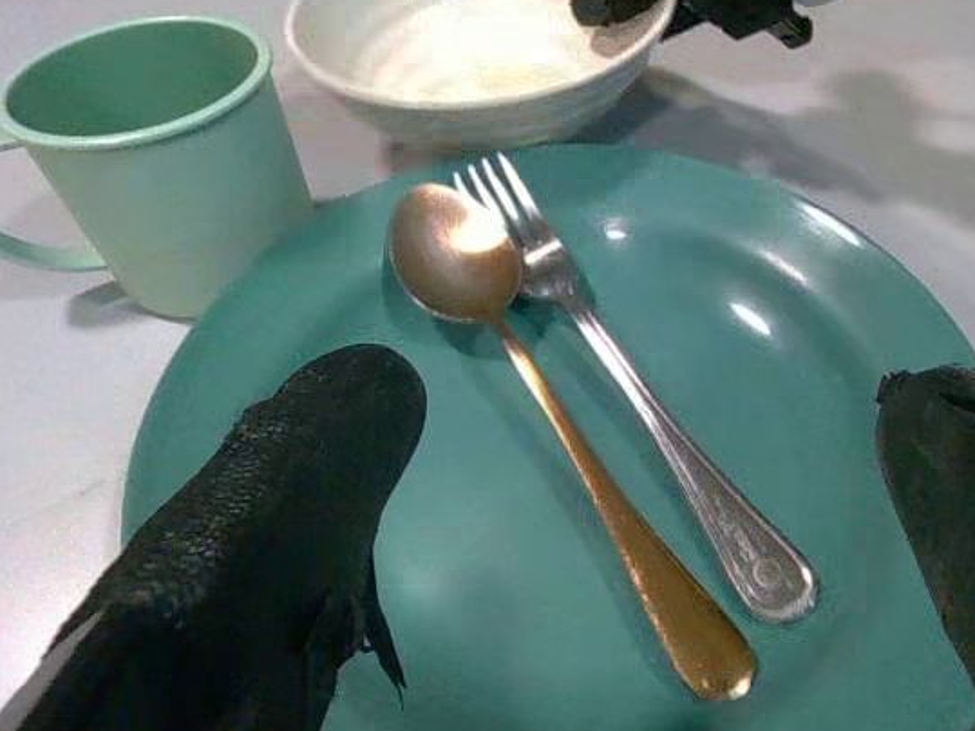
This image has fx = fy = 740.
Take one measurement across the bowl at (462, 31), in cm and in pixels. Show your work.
True size ≈ 14.7 cm
Opposite edges: (288, 41), (667, 20)
Size in the image = √((667 − 288)² + (41 − 20)²) = 380 px
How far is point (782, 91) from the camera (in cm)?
36.8
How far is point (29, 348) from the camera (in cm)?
26.3
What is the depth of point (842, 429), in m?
0.222
